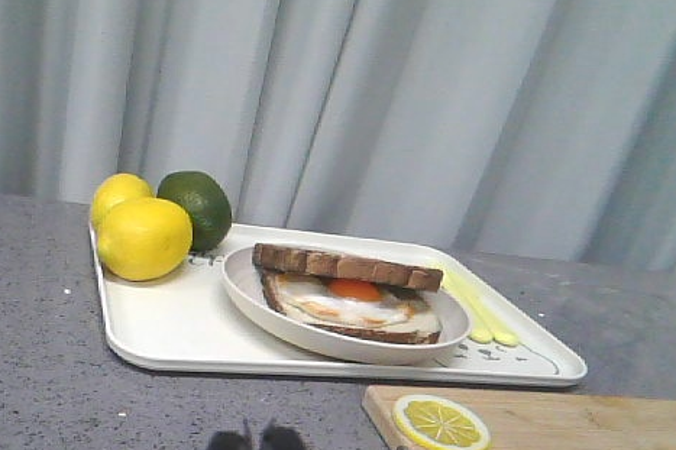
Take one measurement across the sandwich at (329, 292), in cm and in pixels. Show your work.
True span ≈ 13.9 cm
Edges: (261, 282), (431, 309)
Span in the image = √((431 − 261)² + (309 − 282)²) = 172 px
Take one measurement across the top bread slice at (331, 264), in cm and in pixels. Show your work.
True span ≈ 14.7 cm
Edges: (254, 254), (440, 280)
Span in the image = √((440 − 254)² + (280 − 254)²) = 188 px
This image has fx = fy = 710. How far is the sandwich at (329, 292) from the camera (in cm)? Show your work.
Distance from the camera = focal length × true span ÷ span in the image = 710 × 13.9 ÷ 172 = 57.4 cm
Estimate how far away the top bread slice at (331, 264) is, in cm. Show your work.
Distance from the camera = focal length × true span ÷ span in the image = 710 × 14.7 ÷ 188 = 55.5 cm
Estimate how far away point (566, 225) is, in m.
0.877
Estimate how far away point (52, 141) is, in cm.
70.0
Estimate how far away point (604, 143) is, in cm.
83.5
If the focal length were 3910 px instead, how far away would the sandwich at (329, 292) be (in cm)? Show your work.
Distance from the camera = focal length × true span ÷ span in the image = 3910 × 13.9 ÷ 172 = 316.0 cm
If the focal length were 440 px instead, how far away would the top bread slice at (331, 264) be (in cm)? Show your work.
Distance from the camera = focal length × true span ÷ span in the image = 440 × 14.7 ÷ 188 = 34.4 cm
